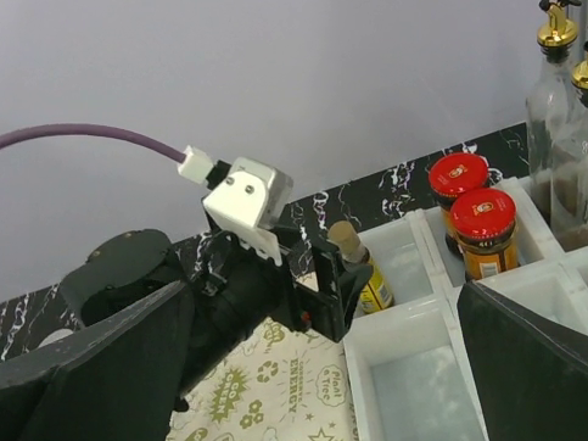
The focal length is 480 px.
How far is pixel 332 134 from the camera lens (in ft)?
2.448

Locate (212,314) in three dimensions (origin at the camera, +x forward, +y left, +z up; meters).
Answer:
(0.344, 0.058, -0.068)

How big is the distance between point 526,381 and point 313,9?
0.601 meters

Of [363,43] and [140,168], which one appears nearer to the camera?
[363,43]

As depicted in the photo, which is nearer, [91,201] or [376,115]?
[376,115]

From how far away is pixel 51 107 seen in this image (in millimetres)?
690

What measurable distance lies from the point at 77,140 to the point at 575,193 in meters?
0.664

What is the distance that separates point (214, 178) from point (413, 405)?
345mm

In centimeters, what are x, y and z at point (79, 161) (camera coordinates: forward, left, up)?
(75.5, 32.8, 9.0)

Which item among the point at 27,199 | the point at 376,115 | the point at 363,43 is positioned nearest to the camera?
the point at 363,43

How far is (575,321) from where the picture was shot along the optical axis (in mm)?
442

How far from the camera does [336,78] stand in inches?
26.83

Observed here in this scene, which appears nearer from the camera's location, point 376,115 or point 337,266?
point 337,266

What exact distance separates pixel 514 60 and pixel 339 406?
21.14 inches

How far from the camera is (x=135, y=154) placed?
752mm

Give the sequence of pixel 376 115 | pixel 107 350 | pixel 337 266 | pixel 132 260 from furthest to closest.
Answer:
pixel 376 115 > pixel 337 266 > pixel 132 260 > pixel 107 350

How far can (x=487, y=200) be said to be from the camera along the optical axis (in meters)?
0.489

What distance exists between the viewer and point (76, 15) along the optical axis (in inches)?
23.84

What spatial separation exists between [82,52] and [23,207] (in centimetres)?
31.2

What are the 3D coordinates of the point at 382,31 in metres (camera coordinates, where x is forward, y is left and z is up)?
(0.636, -0.119, 0.254)

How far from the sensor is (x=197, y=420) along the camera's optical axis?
57.0 centimetres

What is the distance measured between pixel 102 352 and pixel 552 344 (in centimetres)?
8.7

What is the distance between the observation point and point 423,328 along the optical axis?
515mm
